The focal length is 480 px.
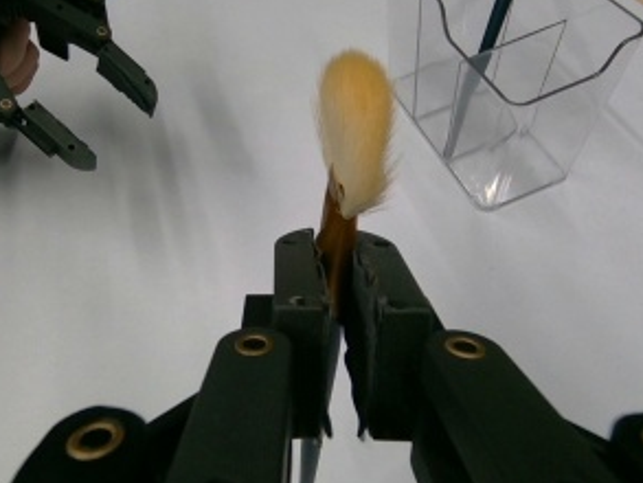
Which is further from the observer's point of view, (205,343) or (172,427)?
(205,343)

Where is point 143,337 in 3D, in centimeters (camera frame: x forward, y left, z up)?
(27.6, 10.5, -5.7)

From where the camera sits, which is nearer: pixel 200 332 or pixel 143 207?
pixel 200 332

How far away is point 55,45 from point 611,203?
0.34m

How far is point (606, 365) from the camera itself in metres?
0.24

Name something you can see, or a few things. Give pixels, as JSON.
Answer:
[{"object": "clear divided holder", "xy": [521, 91]}, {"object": "paintbrush", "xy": [354, 135]}]

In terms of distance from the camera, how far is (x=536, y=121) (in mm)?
229

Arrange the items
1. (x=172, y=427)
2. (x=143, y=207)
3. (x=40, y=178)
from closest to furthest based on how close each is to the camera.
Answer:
(x=172, y=427)
(x=143, y=207)
(x=40, y=178)

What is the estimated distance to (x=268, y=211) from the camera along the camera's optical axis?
30.9 centimetres

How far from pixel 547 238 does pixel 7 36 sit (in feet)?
1.09

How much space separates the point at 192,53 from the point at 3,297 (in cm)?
24.2

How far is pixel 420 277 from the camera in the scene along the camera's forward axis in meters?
0.28

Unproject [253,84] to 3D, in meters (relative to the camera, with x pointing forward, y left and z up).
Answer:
(0.369, 0.054, 0.123)

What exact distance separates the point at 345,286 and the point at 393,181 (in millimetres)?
223

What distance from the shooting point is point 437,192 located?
0.30 metres

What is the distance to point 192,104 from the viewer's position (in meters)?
0.37

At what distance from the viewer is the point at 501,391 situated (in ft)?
0.20

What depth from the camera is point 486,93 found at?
0.23m
